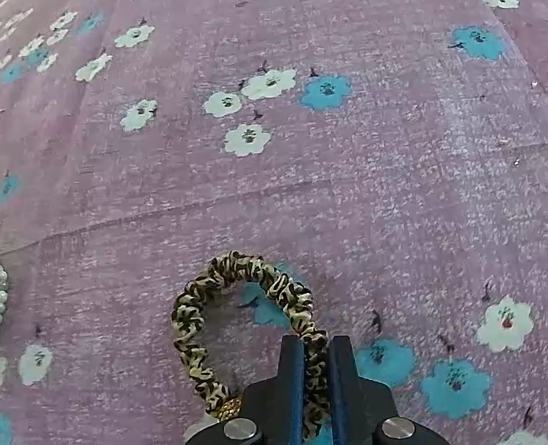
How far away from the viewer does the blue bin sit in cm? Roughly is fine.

not in this picture

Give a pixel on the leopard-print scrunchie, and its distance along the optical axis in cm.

column 223, row 308, 14 cm

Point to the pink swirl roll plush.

not in the image

